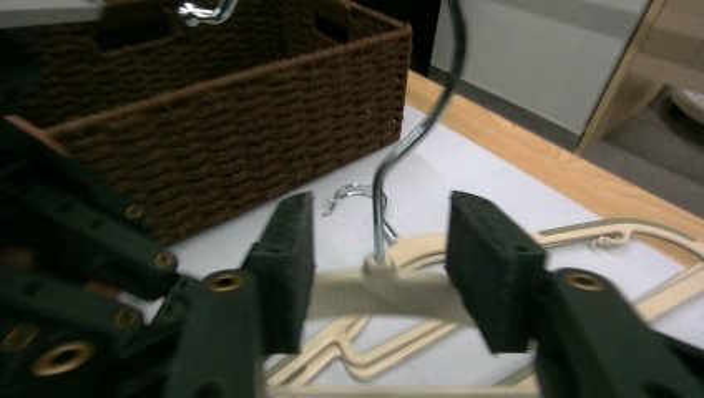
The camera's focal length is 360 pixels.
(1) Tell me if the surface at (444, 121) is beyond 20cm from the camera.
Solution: Yes
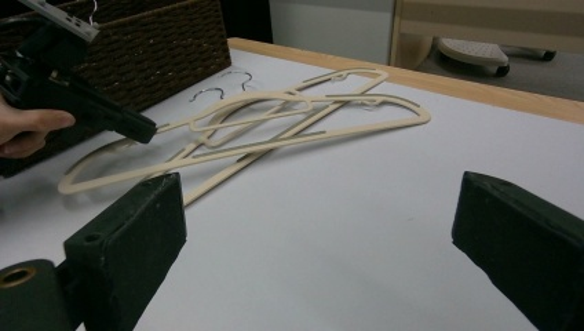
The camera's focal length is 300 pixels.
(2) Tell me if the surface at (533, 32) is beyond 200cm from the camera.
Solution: No
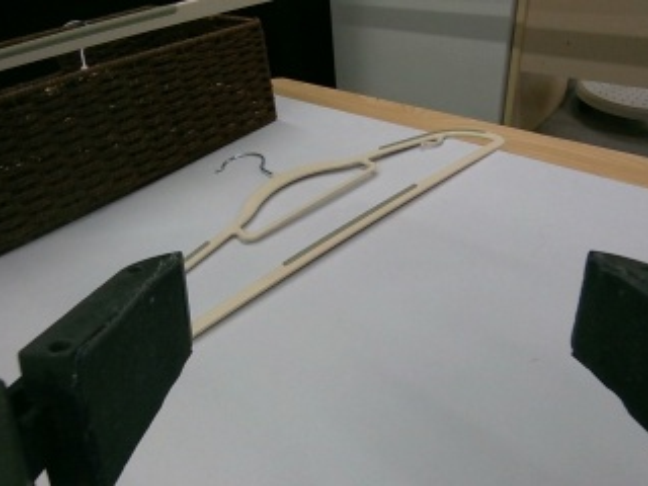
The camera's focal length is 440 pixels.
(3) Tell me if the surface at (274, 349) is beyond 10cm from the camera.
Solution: Yes
